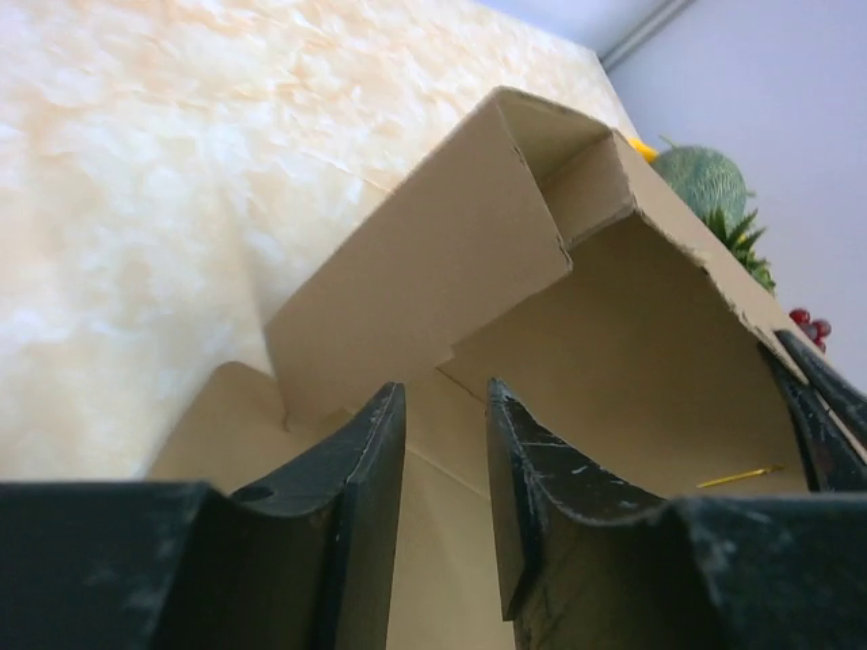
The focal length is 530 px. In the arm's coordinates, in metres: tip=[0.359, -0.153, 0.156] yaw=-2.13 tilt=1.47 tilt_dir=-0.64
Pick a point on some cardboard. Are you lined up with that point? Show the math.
Cardboard: pixel (534, 260)
Where the gripper would land if lowered straight down: (263, 497)
Gap right in the image ≈ 0.013 m
Gap up in the image ≈ 0.036 m
Image right, in the arm's axes = (cos(yaw), sin(yaw)) = (cos(-2.13), sin(-2.13)) = (-0.531, -0.848)
Image up, in the arm's axes = (-sin(yaw), cos(yaw)) = (0.848, -0.531)
Move = gap right × image right + gap up × image up = 0.013 × (-0.531, -0.848) + 0.036 × (0.848, -0.531) = (0.024, -0.030) m
New position = tip + move = (0.359, -0.153) + (0.024, -0.030) = (0.383, -0.183) m
Distance to move = √(0.024² + (-0.030)²) = 0.038 m
Lined up (within 0.02 m)? 0.038 ≥ 0.02, so no
